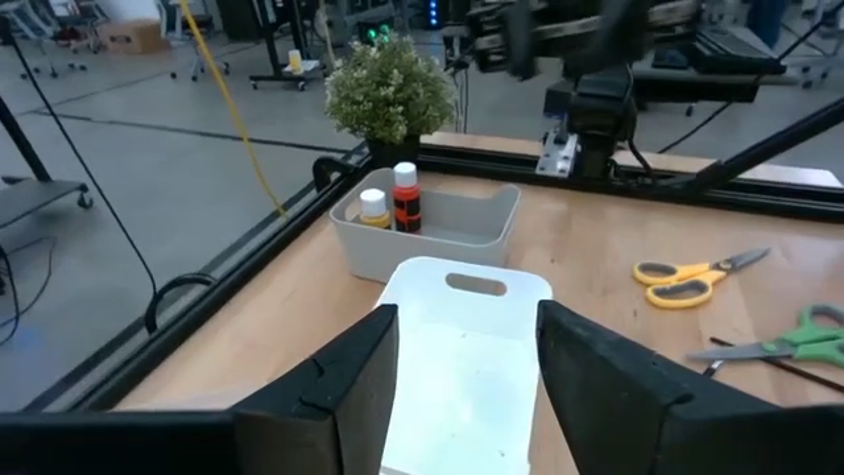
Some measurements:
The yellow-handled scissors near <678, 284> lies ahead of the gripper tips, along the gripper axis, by 32.4 centimetres.
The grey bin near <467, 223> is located 44.7 centimetres from the end effector's fingertips.
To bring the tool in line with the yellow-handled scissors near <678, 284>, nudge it right.
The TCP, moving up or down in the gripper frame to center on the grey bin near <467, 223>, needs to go 11.1 centimetres down.
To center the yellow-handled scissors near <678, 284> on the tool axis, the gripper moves 26.5 centimetres right and 14.6 centimetres down.
